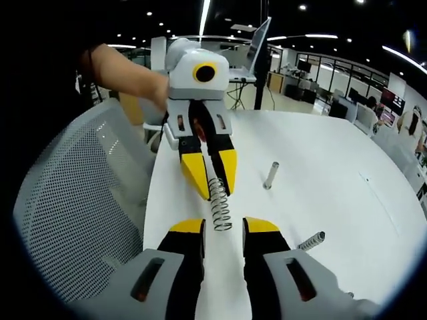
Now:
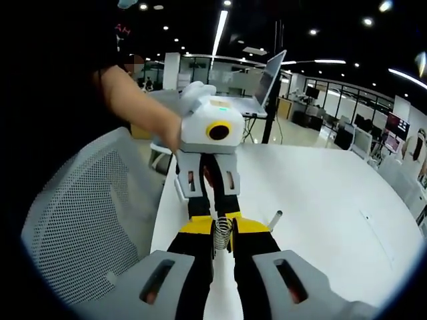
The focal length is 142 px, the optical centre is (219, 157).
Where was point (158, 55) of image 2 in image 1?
[144, 41]
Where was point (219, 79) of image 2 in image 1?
hidden
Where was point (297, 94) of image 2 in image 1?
[288, 68]
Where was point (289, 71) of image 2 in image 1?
[279, 46]
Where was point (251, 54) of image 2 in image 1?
[239, 31]
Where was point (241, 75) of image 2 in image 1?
[231, 52]
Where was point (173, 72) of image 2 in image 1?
[160, 56]
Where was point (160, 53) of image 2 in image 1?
[146, 39]
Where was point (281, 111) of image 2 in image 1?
[274, 85]
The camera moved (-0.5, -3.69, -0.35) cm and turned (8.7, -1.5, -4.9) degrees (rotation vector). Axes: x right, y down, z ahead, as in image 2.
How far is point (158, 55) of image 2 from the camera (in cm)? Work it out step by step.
Same point in image 1: (144, 41)
Lens distortion: too large to triangulate
Estimated depth: about 444.1 cm
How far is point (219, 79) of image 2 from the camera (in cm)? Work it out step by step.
Same point in image 1: hidden, so can't triangulate
Estimated depth: about 500.4 cm
